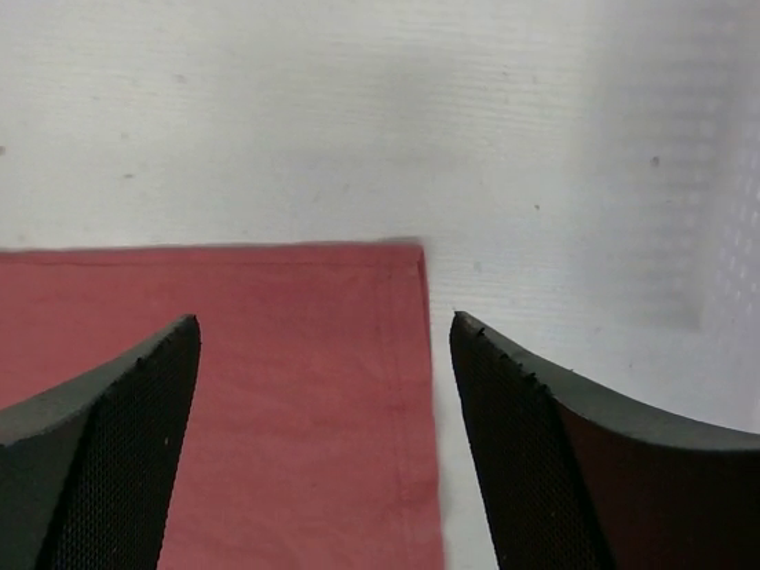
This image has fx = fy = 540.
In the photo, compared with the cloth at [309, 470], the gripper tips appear higher.
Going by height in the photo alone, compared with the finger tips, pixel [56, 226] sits higher.
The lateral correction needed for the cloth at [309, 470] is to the left.
